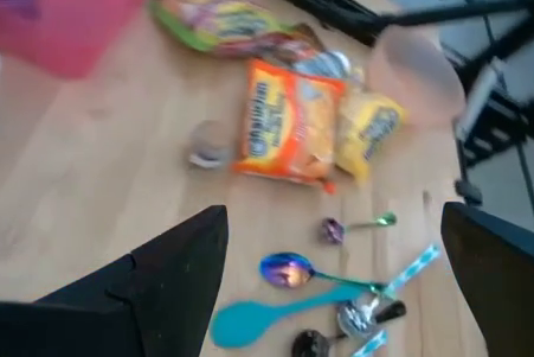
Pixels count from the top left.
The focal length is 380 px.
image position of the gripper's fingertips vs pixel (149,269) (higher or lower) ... higher
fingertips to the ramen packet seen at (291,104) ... 34 cm
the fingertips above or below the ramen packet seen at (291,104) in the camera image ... below
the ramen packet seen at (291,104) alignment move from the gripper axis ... 2 cm left, then 5 cm down
